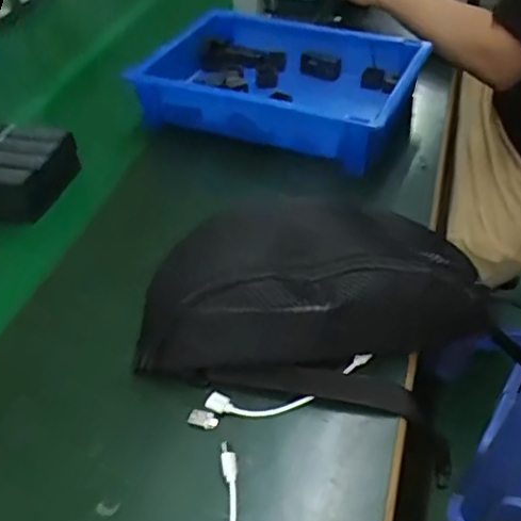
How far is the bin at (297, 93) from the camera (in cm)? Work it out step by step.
Opposite edges: (124, 71), (396, 139)
Real span ≈ 33.2 cm
Span in the image = √((396 - 124)² + (139 - 71)²) = 280 px
Focal length ≈ 600 px
Depth = focal length · real span / span in the image = 600 · 33.2 / 280 = 71.1 cm
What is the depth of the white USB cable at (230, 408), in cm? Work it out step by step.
Opposite edges: (203, 404), (366, 363)
Real span ≈ 12.7 cm
Span in the image = √((366 - 203)² + (404 - 363)²) = 168 px
Depth = focal length · real span / span in the image = 600 · 12.7 / 168 = 45.4 cm
